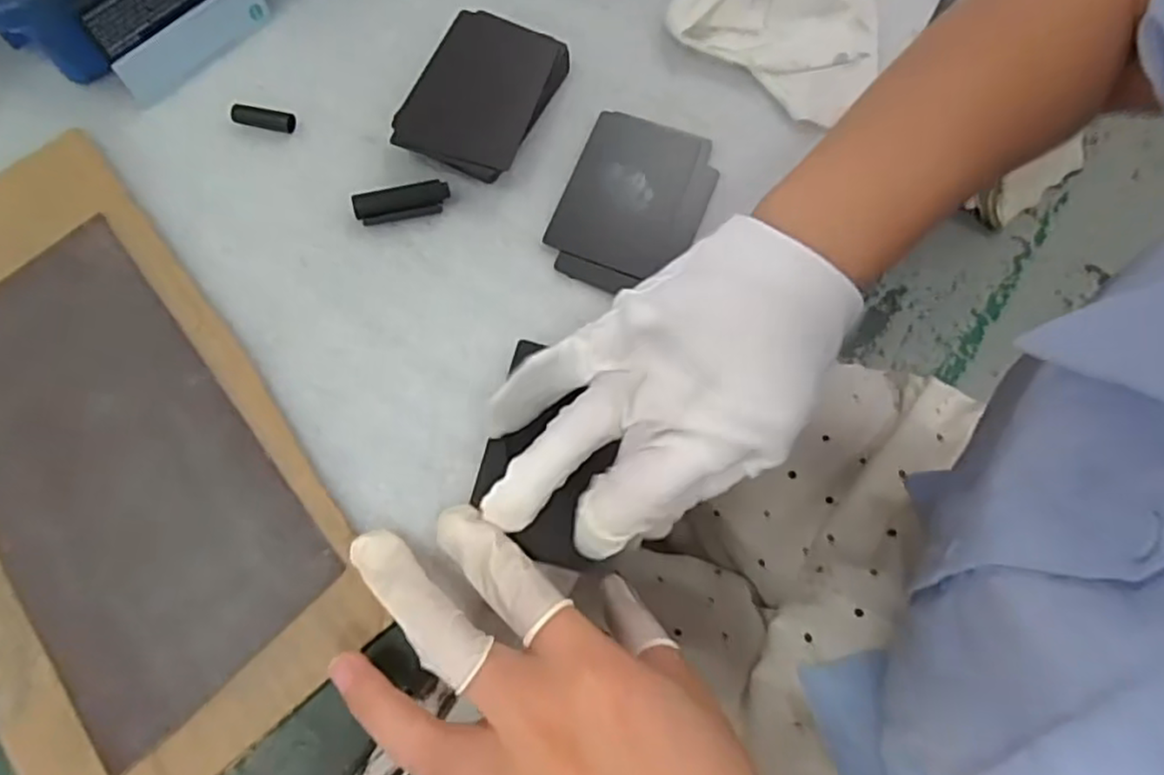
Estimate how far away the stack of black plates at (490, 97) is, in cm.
34.8
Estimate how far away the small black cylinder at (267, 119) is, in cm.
34.5
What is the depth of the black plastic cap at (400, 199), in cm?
32.5
